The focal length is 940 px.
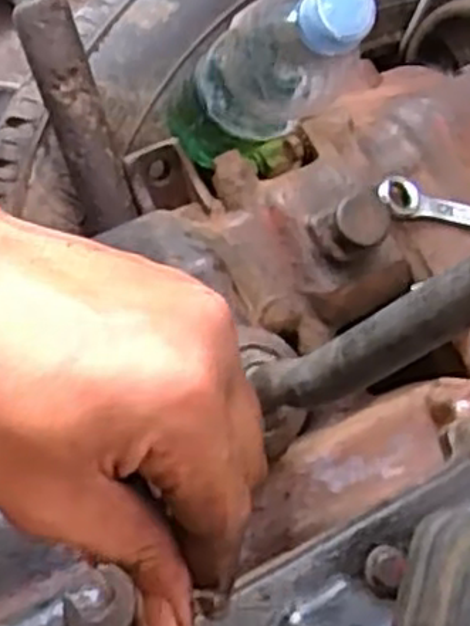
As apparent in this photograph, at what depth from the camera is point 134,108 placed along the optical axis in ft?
2.008

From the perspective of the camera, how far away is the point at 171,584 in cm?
29.2

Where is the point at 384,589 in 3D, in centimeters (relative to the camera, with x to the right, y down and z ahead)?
(5.9, 10.7, 40.1)

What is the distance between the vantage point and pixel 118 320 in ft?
0.844

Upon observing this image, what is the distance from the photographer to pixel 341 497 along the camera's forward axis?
0.457 m

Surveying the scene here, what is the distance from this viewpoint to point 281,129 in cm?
52.3

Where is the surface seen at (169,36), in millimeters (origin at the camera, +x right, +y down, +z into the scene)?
(-44, -187, 617)

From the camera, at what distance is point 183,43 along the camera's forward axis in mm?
616

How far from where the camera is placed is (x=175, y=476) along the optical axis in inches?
10.28

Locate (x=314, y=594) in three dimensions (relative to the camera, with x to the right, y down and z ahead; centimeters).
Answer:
(3.1, 10.9, 40.0)

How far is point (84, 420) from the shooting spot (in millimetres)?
251

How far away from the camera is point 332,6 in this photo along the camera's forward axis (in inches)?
15.78

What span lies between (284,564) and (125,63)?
354 millimetres
